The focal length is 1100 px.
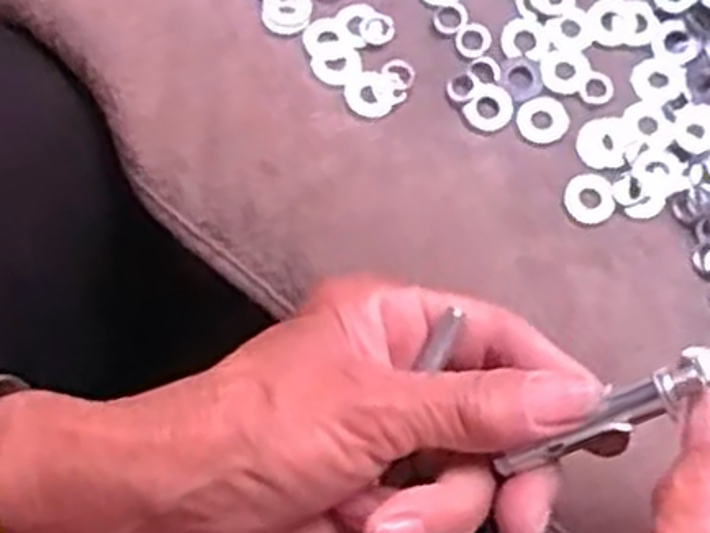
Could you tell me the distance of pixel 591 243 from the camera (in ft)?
1.18

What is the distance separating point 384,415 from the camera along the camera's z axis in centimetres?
27.0

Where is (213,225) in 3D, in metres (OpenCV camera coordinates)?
(-0.048, -0.014, 0.374)

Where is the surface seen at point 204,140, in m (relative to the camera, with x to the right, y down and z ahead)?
(-0.051, -0.042, 0.370)

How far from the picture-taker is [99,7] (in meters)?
0.38

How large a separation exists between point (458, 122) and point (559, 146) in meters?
0.04

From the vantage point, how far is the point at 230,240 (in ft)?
1.23

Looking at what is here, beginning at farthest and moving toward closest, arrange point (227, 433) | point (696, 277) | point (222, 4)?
point (222, 4) > point (696, 277) > point (227, 433)

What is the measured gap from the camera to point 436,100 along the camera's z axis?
375 mm

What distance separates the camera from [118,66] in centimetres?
37.8

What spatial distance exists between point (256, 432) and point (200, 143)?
13.6cm

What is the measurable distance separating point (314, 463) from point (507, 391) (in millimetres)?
54

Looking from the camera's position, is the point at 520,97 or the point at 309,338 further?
the point at 520,97

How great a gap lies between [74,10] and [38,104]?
0.04m

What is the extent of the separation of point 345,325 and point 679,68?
0.543 feet

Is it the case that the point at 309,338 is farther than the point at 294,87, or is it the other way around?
the point at 294,87

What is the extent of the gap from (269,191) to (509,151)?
0.08 metres

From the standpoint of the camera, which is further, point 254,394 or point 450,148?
point 450,148

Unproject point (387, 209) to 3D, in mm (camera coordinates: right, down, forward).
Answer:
(11, -19, 356)

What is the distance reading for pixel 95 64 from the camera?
381 mm

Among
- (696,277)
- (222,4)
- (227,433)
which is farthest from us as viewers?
(222,4)

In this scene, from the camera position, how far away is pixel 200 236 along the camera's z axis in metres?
0.38

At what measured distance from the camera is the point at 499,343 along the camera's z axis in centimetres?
29.8
